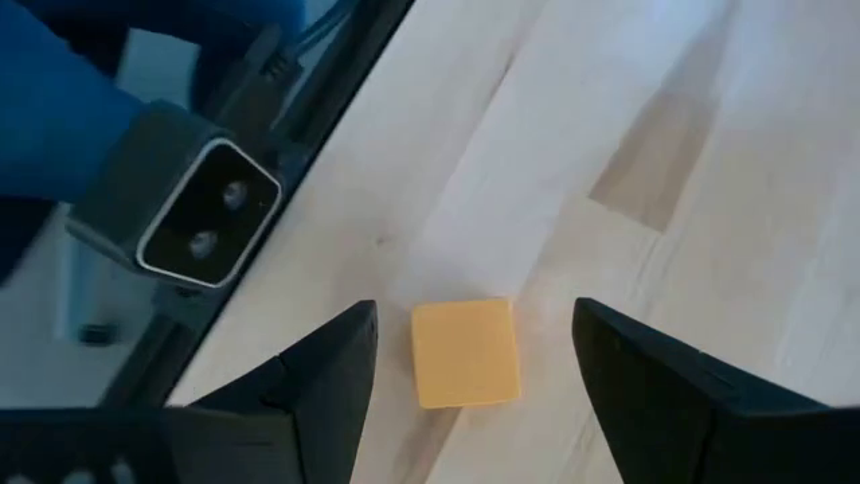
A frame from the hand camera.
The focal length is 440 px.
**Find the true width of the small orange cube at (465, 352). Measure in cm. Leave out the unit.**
3.1

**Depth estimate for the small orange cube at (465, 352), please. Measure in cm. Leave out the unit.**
12.7

